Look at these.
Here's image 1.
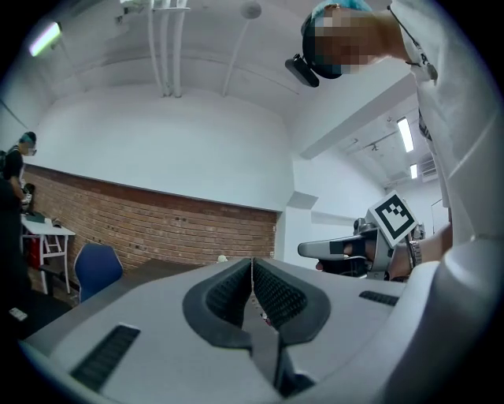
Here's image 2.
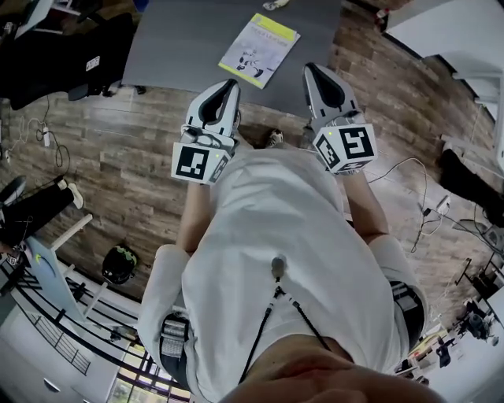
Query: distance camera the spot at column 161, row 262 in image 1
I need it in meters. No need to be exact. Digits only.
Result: 1.0
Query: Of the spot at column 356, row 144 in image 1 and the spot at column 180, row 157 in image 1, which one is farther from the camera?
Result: spot at column 356, row 144 in image 1
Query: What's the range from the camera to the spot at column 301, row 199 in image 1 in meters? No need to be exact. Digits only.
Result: 1.5
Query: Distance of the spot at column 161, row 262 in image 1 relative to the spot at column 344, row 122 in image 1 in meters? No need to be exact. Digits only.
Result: 2.4
